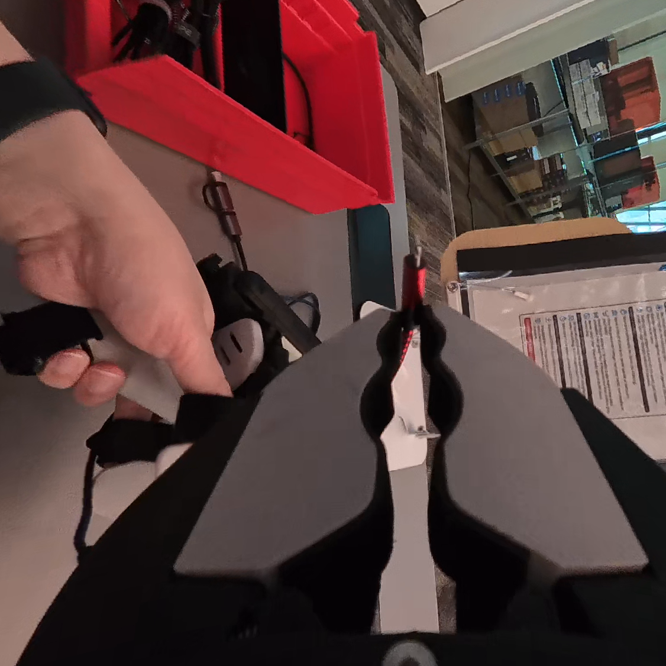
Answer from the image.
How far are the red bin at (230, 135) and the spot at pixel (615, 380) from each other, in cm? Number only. 44.7
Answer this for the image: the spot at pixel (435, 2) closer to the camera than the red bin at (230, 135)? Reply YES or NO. NO
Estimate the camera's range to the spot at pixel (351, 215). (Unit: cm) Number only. 65.4
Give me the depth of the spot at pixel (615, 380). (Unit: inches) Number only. 18.7
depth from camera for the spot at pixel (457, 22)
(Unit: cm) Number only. 313.8
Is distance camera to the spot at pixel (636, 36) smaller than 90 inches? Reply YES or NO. NO
